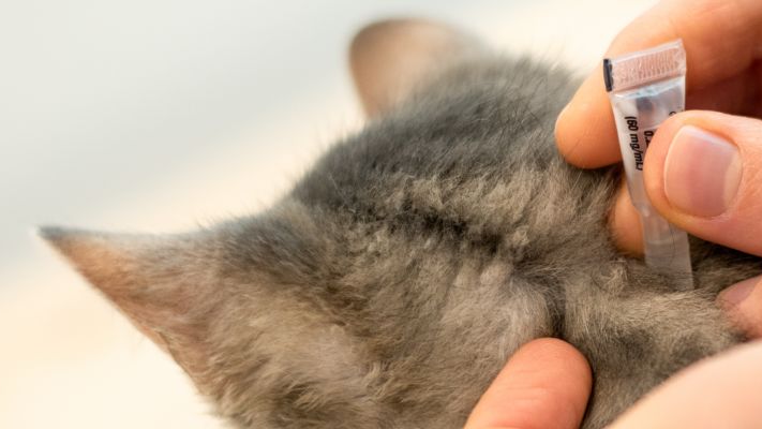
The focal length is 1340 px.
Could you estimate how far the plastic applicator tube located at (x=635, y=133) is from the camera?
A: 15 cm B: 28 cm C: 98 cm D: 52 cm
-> B
